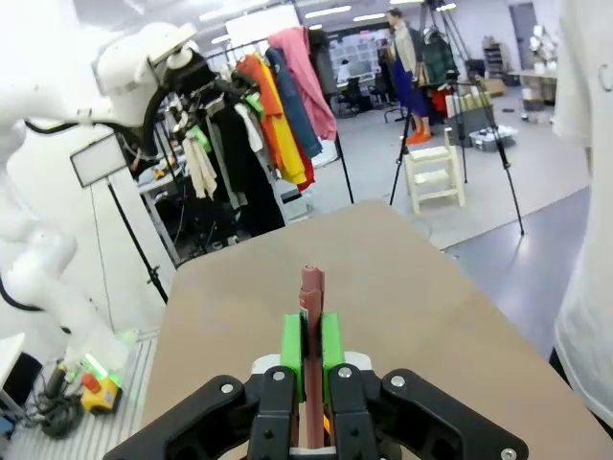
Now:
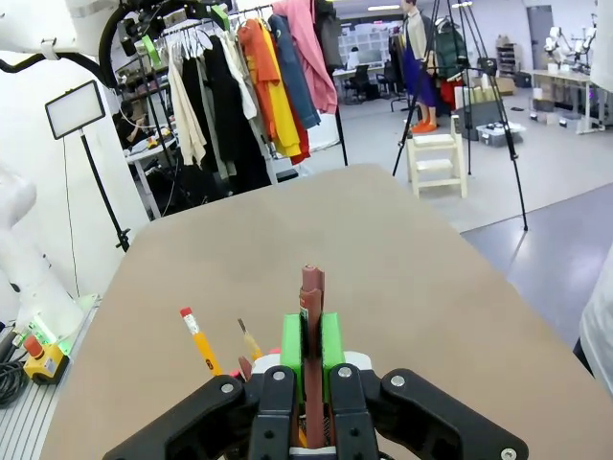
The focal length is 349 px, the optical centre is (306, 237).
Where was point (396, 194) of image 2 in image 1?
[400, 229]
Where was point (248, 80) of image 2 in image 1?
[252, 115]
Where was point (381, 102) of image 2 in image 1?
[375, 113]
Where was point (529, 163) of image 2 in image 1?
[523, 167]
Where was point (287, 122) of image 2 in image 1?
[292, 152]
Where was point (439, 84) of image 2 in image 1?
[430, 94]
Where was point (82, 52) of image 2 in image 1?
[120, 122]
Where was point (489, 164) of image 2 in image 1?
[484, 171]
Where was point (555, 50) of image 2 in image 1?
[540, 49]
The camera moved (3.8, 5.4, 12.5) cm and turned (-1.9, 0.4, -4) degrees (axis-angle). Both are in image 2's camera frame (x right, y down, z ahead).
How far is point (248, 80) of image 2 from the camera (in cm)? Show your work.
Match in image 1: (252, 115)
Lens distortion: too large to triangulate
Estimated depth: about 157.9 cm
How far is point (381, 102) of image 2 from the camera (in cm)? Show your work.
Match in image 1: (375, 113)
Lens distortion: too large to triangulate
Estimated depth: about 616.6 cm
